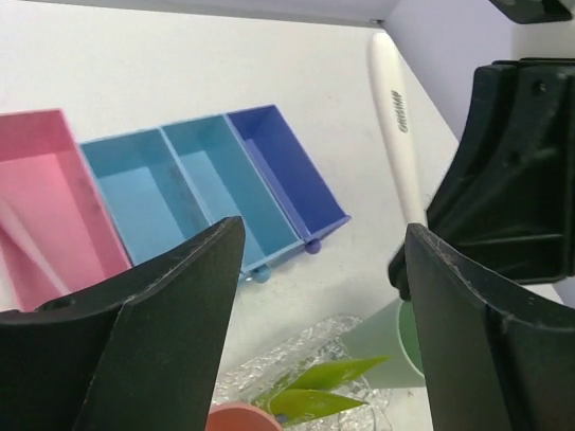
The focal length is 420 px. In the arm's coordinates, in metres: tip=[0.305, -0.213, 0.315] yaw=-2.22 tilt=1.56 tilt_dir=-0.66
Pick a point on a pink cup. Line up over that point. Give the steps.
Pink cup: pixel (229, 415)
Going straight down, the gripper lands at: (142, 386)
Gap right in the image ≈ 0.040 m
Gap up in the image ≈ -0.033 m
Image right, in the arm's axes = (cos(yaw), sin(yaw)) = (cos(-2.22), sin(-2.22)) = (-0.605, -0.797)
Image up, in the arm's axes = (-sin(yaw), cos(yaw)) = (0.797, -0.605)
Move = gap right * image right + gap up * image up = 0.040 * (-0.605, -0.797) + (-0.033) * (0.797, -0.605) = (-0.051, -0.012) m
Target = tip + move = (0.305, -0.213) + (-0.051, -0.012) = (0.254, -0.225) m
Distance to move = sqrt((-0.051)^2 + (-0.012)^2) = 0.052 m
Lined up before the move (within 0.02 m)? 0.052 >= 0.02, so no
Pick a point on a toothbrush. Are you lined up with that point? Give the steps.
Toothbrush: pixel (389, 94)
Going straight down, the gripper lands at: (142, 386)
Gap right in the image ≈ 0.012 m
Gap up in the image ≈ 0.053 m
Image right, in the arm's axes = (cos(yaw), sin(yaw)) = (cos(-2.22), sin(-2.22)) = (-0.605, -0.797)
Image up, in the arm's axes = (-sin(yaw), cos(yaw)) = (0.797, -0.605)
Move = gap right * image right + gap up * image up = 0.012 * (-0.605, -0.797) + 0.053 * (0.797, -0.605) = (0.035, -0.042) m
Target = tip + move = (0.305, -0.213) + (0.035, -0.042) = (0.340, -0.255) m
Distance to move = sqrt(0.035^2 + (-0.042)^2) = 0.055 m
Lined up (within 0.02 m)? 0.055 >= 0.02, so no
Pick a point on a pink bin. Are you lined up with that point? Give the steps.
Pink bin: pixel (48, 187)
Going straight down, the gripper lands at: (142, 386)
Gap right in the image ≈ -0.131 m
Gap up in the image ≈ 0.150 m
Image right, in the arm's axes = (cos(yaw), sin(yaw)) = (cos(-2.22), sin(-2.22)) = (-0.605, -0.797)
Image up, in the arm's axes = (-sin(yaw), cos(yaw)) = (0.797, -0.605)
Move = gap right * image right + gap up * image up = -0.131 * (-0.605, -0.797) + 0.150 * (0.797, -0.605) = (0.199, 0.014) m
Target = tip + move = (0.305, -0.213) + (0.199, 0.014) = (0.504, -0.199) m
Distance to move = sqrt(0.199^2 + 0.014^2) = 0.199 m
Lined up (within 0.02 m)? 0.199 >= 0.02, so no
